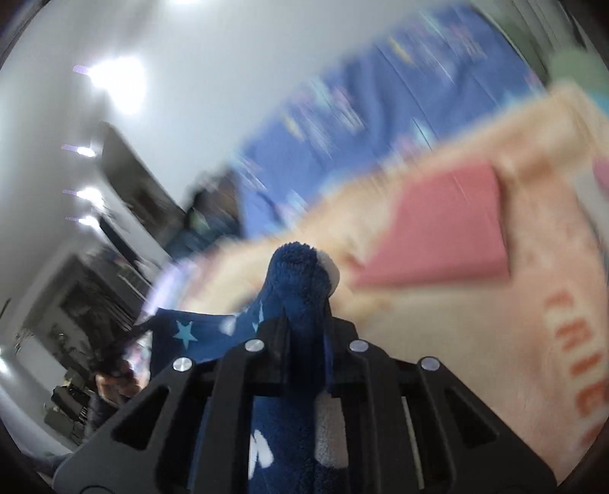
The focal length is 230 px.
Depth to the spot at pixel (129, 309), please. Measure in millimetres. 3052 millimetres.
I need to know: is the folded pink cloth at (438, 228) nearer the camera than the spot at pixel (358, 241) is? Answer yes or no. Yes.
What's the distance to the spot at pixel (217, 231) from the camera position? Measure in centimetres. 122.2 centimetres.
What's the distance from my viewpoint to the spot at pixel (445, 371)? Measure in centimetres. 6.1 centimetres.
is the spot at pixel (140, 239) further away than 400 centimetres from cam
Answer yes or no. No.
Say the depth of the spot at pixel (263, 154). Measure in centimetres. 108.6 centimetres.
